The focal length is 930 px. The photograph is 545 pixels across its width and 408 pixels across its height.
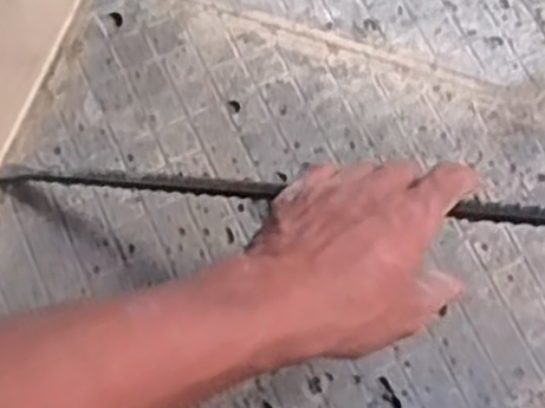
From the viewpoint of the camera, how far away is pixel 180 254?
600 millimetres

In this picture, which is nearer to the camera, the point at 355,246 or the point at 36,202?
the point at 355,246

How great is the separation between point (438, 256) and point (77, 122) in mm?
258

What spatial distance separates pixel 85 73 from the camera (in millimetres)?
638

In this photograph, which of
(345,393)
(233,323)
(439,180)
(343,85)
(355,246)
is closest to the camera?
(233,323)

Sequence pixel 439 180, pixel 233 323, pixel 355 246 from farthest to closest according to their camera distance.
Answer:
1. pixel 439 180
2. pixel 355 246
3. pixel 233 323

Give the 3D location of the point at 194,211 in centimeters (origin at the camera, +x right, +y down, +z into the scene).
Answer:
(-5.1, 0.5, 60.9)

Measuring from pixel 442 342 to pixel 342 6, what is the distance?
0.246m

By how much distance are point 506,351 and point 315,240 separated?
0.215m

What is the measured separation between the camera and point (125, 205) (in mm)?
608

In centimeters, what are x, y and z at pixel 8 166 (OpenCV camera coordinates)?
(-17.5, -2.5, 61.5)

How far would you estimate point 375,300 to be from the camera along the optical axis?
0.428m

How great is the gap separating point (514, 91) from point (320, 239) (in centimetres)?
26.9

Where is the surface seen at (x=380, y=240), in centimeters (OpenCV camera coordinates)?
(5.0, 1.7, 43.4)

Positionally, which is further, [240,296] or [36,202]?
[36,202]

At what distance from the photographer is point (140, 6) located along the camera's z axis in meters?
0.656

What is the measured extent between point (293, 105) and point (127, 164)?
12.0 centimetres

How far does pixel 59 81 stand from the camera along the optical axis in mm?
636

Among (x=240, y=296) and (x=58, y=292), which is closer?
(x=240, y=296)

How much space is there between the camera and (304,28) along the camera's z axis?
65.0 cm

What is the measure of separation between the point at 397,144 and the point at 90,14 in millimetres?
235

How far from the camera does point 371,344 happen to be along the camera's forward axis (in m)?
0.431

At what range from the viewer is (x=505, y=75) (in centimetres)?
63.8
